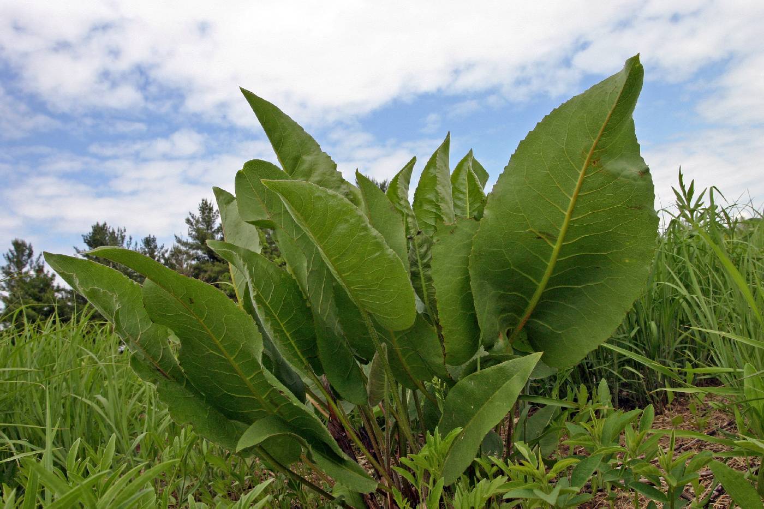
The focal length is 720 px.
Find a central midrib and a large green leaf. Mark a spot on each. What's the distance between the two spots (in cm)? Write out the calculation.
Central midrib: at (563, 223), depth ≈ 87.8 cm
Large green leaf: at (568, 226), depth ≈ 88.1 cm
Difference in the image plane ≈ 0.7 cm
Depth difference = 88.1 - 87.8 = 0.3 cm
Straight-line distance = sqrt(difference in the image plane^2 + depth difference^2) = sqrt(0.7^2 + 0.3^2) = 0.8 cm
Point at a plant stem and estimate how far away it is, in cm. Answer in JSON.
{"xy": [389, 375], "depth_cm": 89.5}
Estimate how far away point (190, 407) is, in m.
0.919
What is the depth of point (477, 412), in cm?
84.5
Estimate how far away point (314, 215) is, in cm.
79.3
